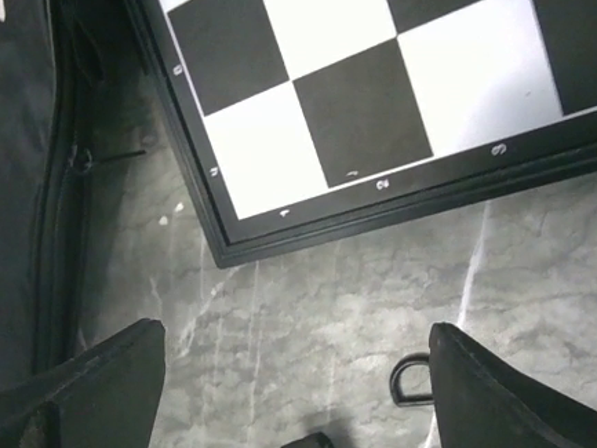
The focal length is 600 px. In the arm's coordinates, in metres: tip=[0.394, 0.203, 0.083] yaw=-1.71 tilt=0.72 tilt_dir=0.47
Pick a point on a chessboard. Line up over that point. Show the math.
Chessboard: pixel (393, 61)
Spot straight below the gripper: (390, 257)
Error right in the image ~ 0.006 m
Error up in the image ~ 0.065 m
Image right, in the arm's axes = (cos(yaw), sin(yaw)) = (cos(-1.71), sin(-1.71)) = (-0.139, -0.990)
Image up, in the arm's axes = (-sin(yaw), cos(yaw)) = (0.990, -0.139)
Move = error right * image right + error up * image up = 0.006 * (-0.139, -0.990) + 0.065 * (0.990, -0.139) = (0.064, -0.015) m
Target = tip + move = (0.394, 0.203) + (0.064, -0.015) = (0.458, 0.188) m
Length of the move = sqrt(0.064**2 + (-0.015)**2) = 0.066 m
Lined up before the move (within 0.02 m)? 0.066 >= 0.02, so no
